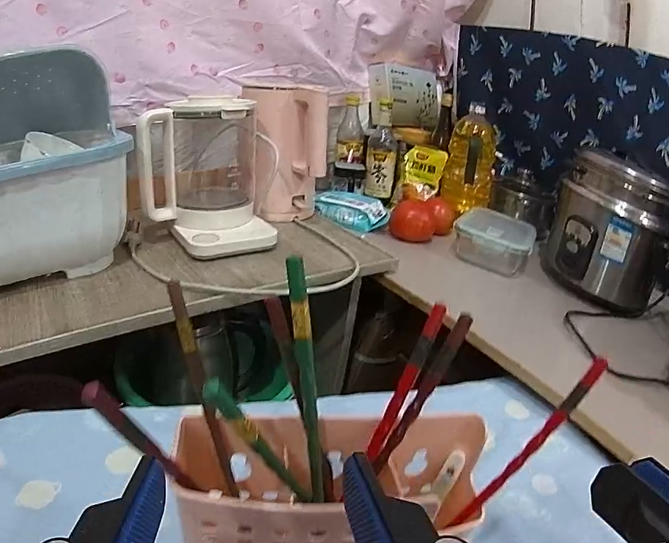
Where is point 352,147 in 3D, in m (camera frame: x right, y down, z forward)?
(0.049, -0.296, 1.051)

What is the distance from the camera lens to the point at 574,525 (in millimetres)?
344

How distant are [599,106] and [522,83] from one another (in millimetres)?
229

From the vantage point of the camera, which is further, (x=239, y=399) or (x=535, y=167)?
(x=535, y=167)

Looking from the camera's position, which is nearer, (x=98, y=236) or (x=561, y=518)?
(x=561, y=518)

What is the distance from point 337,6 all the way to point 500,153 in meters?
0.584

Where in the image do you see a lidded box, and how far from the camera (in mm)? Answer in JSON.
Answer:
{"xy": [496, 240], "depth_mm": 756}

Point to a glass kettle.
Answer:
(210, 178)

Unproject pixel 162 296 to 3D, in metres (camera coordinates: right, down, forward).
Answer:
(-0.208, 0.027, 0.521)

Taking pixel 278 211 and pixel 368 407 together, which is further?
pixel 278 211

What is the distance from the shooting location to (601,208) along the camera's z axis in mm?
679

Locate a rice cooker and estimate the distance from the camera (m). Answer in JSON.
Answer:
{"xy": [610, 230], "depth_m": 0.674}

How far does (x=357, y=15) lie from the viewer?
0.967 metres

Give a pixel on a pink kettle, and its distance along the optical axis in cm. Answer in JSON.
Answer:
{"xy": [288, 156], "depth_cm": 74.7}

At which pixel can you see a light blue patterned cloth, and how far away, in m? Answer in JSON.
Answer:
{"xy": [30, 478], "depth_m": 0.304}

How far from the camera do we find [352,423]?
0.834 feet

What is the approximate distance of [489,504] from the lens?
1.199 ft

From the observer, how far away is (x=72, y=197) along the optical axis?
471mm

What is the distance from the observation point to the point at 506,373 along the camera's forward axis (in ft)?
1.900

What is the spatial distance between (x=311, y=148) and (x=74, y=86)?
389mm

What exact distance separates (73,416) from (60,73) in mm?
490

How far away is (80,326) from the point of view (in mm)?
439
